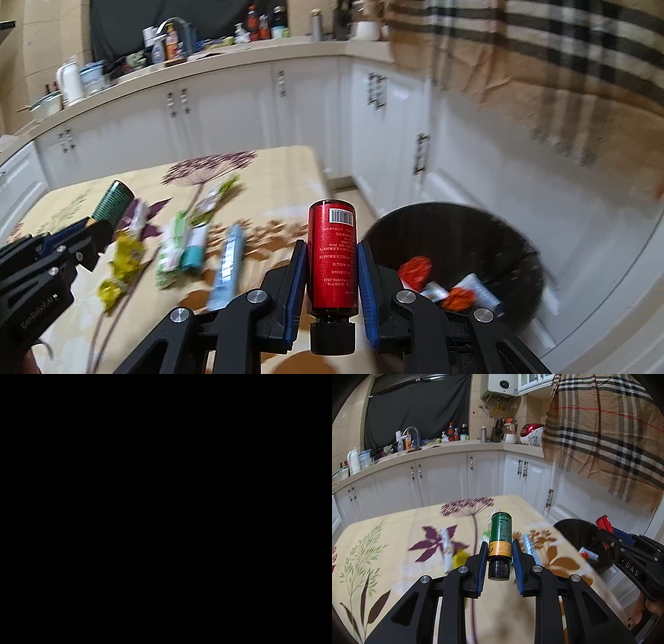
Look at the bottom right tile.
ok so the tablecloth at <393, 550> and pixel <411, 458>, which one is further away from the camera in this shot Pixel <411, 458>.
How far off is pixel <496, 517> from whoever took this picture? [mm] 135 mm.
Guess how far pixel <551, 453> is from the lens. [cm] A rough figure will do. 55 cm.
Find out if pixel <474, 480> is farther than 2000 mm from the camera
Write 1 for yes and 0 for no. 0
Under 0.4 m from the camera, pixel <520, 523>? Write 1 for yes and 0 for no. 1
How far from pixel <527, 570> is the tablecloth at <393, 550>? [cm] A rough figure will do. 29 cm.
